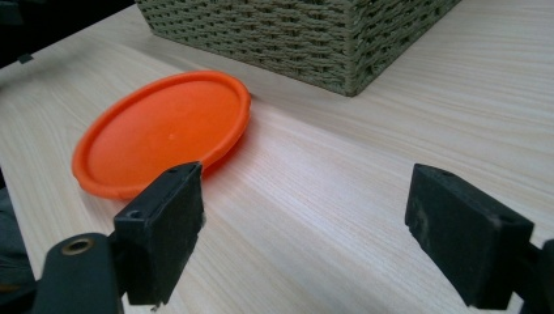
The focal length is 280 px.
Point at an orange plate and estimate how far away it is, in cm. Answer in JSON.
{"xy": [175, 124], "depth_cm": 25.3}
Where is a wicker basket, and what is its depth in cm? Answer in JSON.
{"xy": [325, 42], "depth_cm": 21.5}
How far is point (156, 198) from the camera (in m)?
0.072
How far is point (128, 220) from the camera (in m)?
0.063
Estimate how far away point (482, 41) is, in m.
0.239
